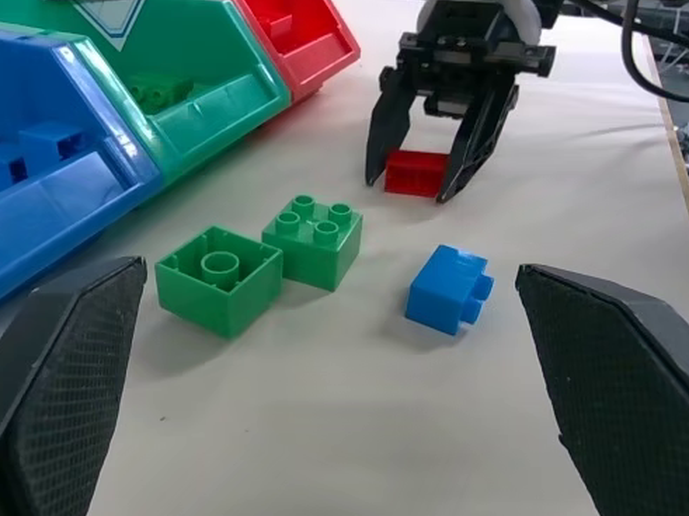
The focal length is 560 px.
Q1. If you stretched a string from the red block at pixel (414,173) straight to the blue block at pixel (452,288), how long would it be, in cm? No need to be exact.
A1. Measured point to point, the red block at pixel (414,173) and the blue block at pixel (452,288) are 10 centimetres apart.

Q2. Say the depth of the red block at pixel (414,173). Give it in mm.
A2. Seen from the camera, the red block at pixel (414,173) lies at a depth of 274 millimetres.

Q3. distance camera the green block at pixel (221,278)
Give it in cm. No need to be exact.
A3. The estimated depth of the green block at pixel (221,278) from the camera is 19 centimetres.

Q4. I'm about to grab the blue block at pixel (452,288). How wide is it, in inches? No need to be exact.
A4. Width-wise, the blue block at pixel (452,288) comes in at 1 inch.

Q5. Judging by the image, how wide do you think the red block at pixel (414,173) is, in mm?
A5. The span of the red block at pixel (414,173) from edge to edge is 28 millimetres.

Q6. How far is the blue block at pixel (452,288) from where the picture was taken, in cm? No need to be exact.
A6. The estimated depth of the blue block at pixel (452,288) from the camera is 19 centimetres.

